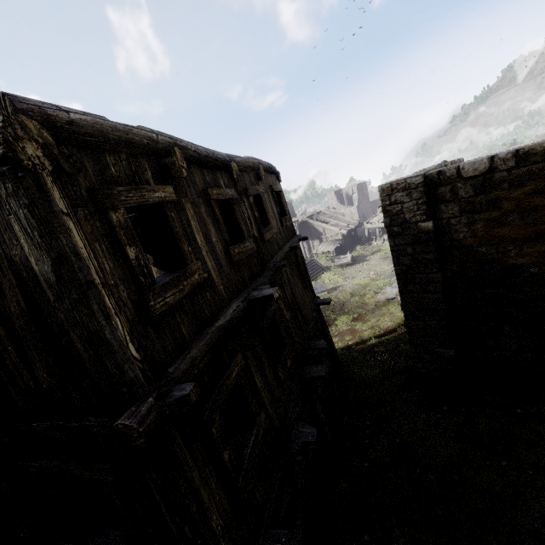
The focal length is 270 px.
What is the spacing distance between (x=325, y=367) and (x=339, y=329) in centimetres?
1156

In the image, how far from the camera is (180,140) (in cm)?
446

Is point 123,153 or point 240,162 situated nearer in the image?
point 123,153

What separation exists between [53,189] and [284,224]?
7.47 m

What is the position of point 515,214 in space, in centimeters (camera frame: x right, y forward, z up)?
(620, 695, 149)

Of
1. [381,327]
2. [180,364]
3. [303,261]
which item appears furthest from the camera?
[381,327]

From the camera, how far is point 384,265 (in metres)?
26.3

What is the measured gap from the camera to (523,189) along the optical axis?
22.0 ft

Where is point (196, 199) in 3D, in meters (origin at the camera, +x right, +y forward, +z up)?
(-1.28, 4.59, 1.23)

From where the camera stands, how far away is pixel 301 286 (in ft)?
32.1

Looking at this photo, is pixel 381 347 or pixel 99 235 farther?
pixel 381 347

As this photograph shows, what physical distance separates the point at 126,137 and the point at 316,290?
22.7 m

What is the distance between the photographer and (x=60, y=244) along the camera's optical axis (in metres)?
2.29

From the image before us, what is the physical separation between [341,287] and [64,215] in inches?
907

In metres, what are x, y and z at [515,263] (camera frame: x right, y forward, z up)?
(6.51, 7.29, 0.24)

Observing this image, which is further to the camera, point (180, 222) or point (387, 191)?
point (387, 191)

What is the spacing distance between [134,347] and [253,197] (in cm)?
600

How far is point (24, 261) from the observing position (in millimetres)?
2385

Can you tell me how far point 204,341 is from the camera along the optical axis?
3.54 meters

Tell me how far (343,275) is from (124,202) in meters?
25.5

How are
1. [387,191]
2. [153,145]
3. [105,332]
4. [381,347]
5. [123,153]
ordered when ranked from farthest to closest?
1. [381,347]
2. [387,191]
3. [153,145]
4. [123,153]
5. [105,332]

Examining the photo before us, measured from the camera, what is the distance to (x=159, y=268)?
10.5m

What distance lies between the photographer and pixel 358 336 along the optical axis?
1595cm
